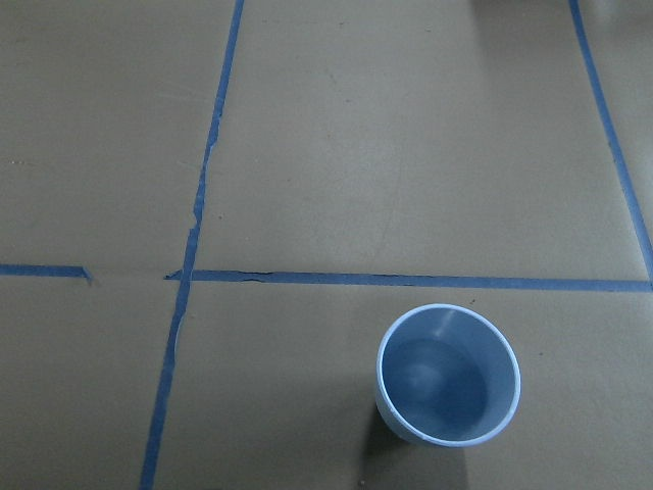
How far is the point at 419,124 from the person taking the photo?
0.48m

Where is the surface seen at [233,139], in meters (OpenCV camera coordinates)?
(-0.094, -0.104, 0.471)

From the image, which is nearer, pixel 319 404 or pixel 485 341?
pixel 485 341

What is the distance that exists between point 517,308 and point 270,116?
0.30m

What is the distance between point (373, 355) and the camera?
370mm

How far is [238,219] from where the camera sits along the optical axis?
0.43 metres

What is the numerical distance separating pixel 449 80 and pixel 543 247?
21.1cm

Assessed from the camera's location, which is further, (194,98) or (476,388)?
(194,98)

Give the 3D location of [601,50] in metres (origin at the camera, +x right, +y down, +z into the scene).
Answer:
(0.308, -0.217, 0.529)

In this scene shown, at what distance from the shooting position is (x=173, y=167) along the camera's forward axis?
0.45 metres

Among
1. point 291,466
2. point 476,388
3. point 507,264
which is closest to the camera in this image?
point 476,388

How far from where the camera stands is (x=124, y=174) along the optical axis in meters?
0.45

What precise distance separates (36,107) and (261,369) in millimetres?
369

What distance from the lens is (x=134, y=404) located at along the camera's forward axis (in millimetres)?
352

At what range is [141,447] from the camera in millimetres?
338

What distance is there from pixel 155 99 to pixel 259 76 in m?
0.11

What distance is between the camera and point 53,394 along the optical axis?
0.35 meters

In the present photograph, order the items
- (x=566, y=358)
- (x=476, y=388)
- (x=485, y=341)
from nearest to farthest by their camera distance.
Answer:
1. (x=485, y=341)
2. (x=476, y=388)
3. (x=566, y=358)

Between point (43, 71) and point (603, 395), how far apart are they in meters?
0.62

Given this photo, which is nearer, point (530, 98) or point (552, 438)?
point (552, 438)

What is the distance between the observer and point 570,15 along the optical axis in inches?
21.86

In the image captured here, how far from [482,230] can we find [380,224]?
9.1 cm

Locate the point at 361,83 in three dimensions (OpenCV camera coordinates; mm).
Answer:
(36, -172, 506)
